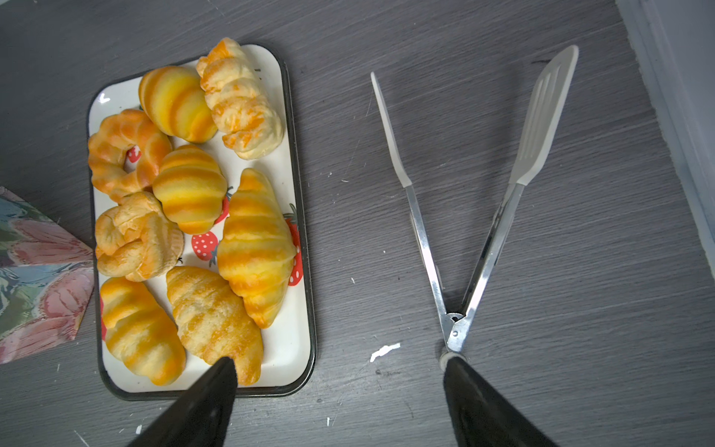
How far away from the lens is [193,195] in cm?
25.6

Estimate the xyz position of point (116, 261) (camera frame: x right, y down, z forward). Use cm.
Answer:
(-23.5, 3.5, 25.8)

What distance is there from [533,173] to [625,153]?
11.3cm

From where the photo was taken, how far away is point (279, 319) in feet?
0.89

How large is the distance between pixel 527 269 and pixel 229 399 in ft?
0.84

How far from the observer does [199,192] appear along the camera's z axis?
0.26 meters

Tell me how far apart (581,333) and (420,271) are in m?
0.15

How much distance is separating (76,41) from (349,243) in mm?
467

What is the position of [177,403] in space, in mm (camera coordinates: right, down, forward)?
(-44, 44, 66)

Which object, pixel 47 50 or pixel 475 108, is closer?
pixel 475 108

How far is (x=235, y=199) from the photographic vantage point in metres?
0.25

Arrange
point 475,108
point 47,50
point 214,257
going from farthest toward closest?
point 47,50
point 214,257
point 475,108

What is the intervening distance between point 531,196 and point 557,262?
2.39 inches

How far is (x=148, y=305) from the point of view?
0.28 m

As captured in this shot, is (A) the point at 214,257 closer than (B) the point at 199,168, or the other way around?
(B) the point at 199,168

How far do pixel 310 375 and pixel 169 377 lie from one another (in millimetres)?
153

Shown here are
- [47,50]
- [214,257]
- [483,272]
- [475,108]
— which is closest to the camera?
[483,272]

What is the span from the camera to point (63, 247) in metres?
0.30

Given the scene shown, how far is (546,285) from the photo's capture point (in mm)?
230

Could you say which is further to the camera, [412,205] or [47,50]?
[47,50]

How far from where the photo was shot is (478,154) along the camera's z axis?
245mm

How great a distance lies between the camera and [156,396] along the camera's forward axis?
283 millimetres

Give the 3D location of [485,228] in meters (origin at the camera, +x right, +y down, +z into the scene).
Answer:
(0.136, 0.003, 0.242)
